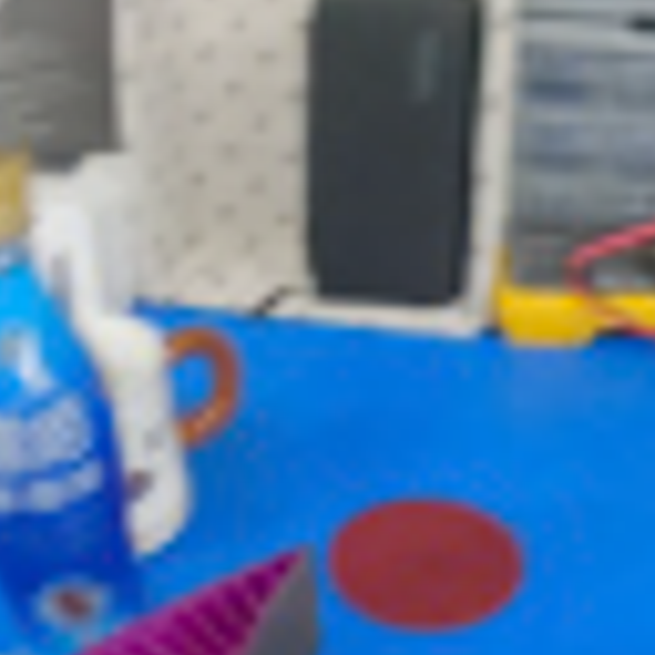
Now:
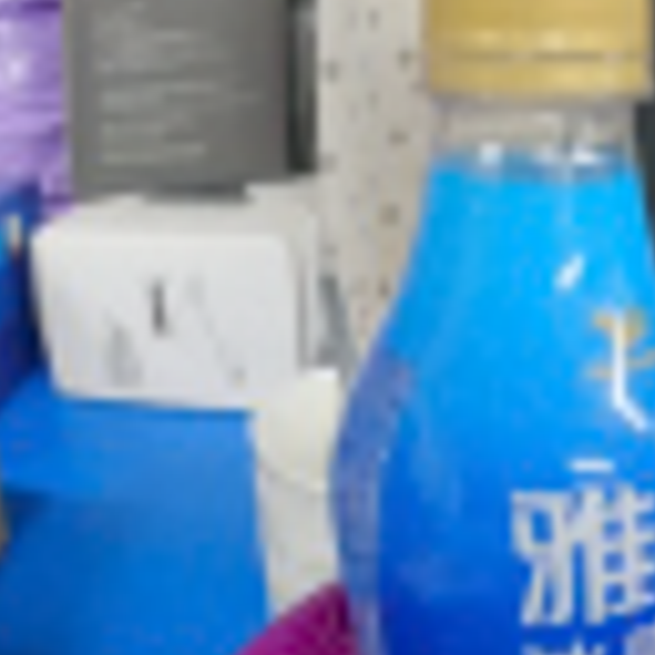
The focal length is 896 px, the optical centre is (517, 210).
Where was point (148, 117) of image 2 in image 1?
[8, 105]
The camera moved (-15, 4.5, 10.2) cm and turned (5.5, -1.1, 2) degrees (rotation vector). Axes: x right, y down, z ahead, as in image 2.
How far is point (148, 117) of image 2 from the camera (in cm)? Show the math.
Same point in image 1: (8, 105)
Lens distortion: too large to triangulate
Estimated depth ≈ 48.7 cm
